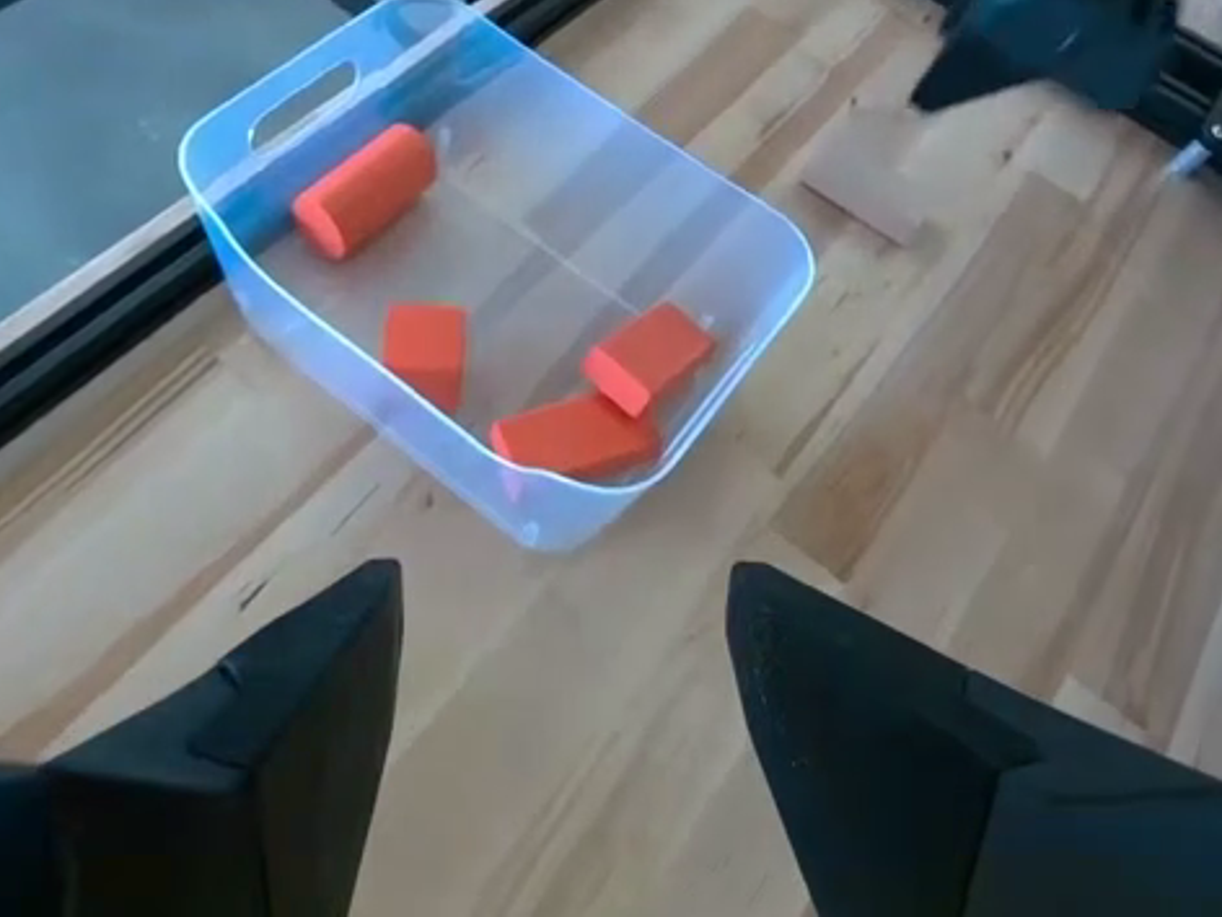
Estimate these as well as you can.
Determine the physical width of the red block @ (643,361). Measure in centimetres. Answer in JSON. Answer: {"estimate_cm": 3.3}
